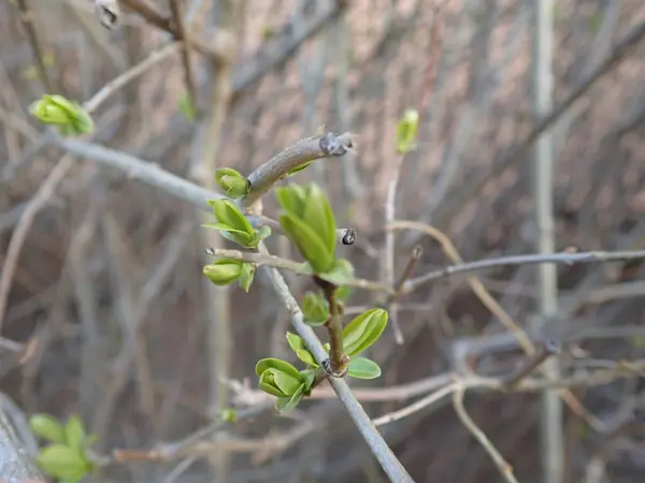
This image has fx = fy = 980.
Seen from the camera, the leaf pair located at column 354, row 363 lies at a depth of two hundred eighty-five millimetres.
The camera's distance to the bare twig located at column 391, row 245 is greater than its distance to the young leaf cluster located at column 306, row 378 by one hundred thirty-eight millimetres.
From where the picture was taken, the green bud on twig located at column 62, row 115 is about three hundred sixty-two millimetres away.
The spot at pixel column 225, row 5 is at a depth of five hundred fifty-one millimetres.
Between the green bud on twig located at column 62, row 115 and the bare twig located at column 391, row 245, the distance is one hundred forty-five millimetres.
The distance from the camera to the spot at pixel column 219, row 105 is five hundred forty-nine millimetres.
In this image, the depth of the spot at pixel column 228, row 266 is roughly two hundred seventy-eight millimetres.
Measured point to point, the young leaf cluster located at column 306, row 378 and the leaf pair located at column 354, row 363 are sixteen millimetres apart.
